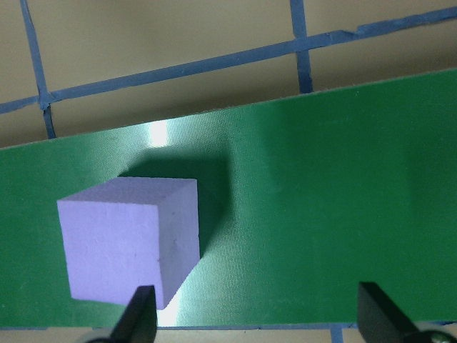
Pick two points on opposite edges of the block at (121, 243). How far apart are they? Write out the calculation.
Actual size ≈ 8.1 cm
Edge pixels: (64, 246), (198, 240)
Apparent size = √((198 − 64)² + (246 − 240)²) = 134 px
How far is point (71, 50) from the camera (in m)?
0.303
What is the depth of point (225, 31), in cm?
27.1
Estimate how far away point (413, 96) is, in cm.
18.7
